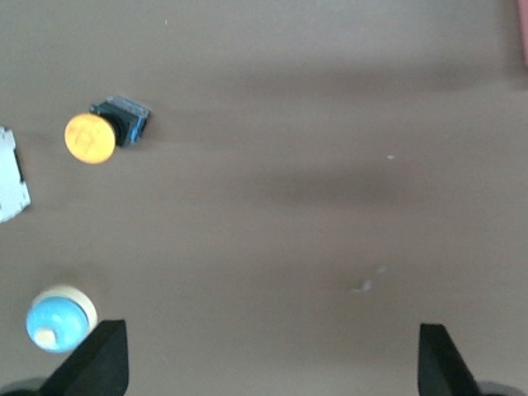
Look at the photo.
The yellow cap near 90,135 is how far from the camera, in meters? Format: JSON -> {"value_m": 0.379}
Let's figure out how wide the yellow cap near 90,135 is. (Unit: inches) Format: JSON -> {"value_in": 1.5}
